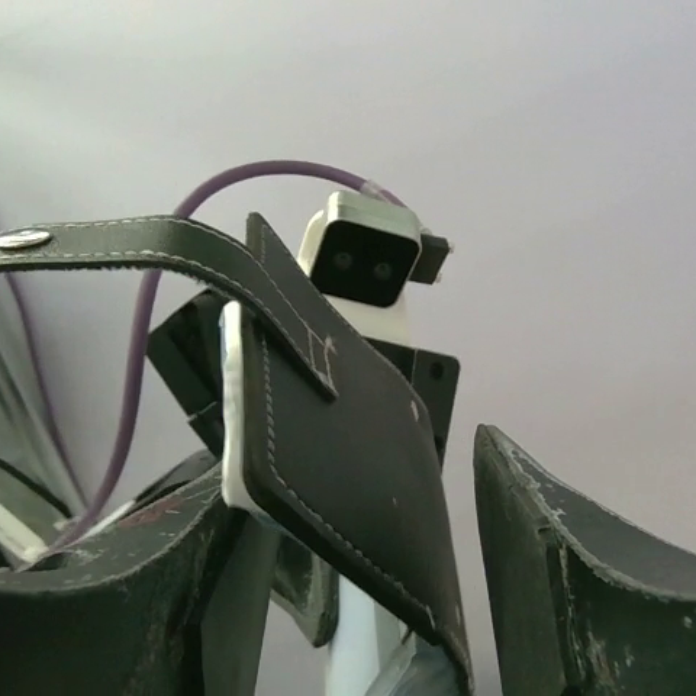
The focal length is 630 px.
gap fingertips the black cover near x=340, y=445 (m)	0.025
